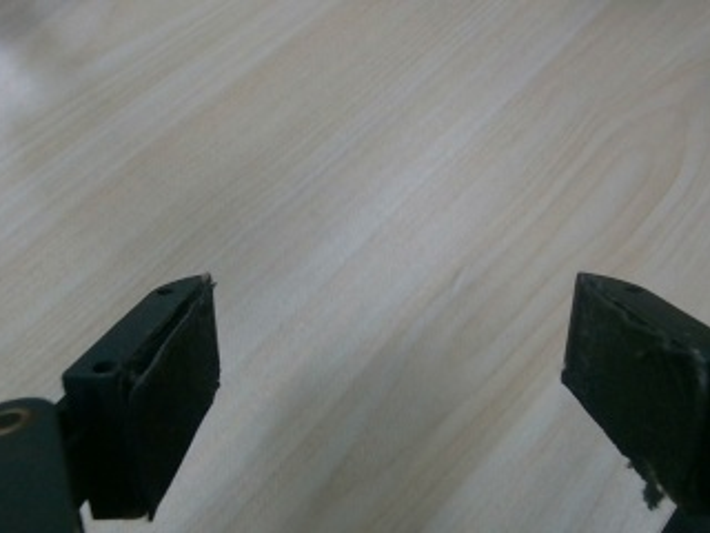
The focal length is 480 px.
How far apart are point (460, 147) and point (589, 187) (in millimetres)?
43

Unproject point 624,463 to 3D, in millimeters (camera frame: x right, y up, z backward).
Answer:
(68, -50, -121)

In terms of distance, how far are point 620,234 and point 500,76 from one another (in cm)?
7.2

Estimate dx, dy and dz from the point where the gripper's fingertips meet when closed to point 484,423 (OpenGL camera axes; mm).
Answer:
(24, -35, -13)

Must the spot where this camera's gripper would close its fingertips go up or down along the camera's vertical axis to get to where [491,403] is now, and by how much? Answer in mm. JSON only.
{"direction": "down", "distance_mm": 30}

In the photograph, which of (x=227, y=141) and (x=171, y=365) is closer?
(x=171, y=365)

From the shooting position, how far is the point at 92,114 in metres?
0.173

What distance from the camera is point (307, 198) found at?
156 millimetres

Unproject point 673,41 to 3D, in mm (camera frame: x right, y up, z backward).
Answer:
(121, 86, -181)

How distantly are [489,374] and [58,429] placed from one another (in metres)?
0.103

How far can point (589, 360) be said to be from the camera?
3.55 inches

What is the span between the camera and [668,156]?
160mm

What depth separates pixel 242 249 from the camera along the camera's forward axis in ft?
0.488

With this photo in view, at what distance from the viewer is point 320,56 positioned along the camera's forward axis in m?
0.182

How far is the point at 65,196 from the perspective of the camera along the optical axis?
15.9cm

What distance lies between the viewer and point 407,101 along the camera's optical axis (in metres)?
0.172

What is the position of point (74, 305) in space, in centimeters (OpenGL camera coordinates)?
(-8.4, -1.2, -14.3)

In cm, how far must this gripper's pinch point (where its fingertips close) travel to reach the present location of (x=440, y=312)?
3.1

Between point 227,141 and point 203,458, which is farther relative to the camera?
point 227,141

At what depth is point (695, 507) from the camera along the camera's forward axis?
0.066 meters

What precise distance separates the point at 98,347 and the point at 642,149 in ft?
0.559

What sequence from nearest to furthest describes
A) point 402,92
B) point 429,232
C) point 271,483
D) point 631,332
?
1. point 631,332
2. point 271,483
3. point 429,232
4. point 402,92

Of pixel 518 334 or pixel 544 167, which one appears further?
pixel 544 167

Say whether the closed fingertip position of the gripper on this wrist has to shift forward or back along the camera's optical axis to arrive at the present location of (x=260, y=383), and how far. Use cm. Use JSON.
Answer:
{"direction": "forward", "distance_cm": 1.9}

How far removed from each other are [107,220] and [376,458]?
0.111 metres

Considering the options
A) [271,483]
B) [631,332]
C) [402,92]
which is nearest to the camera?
[631,332]
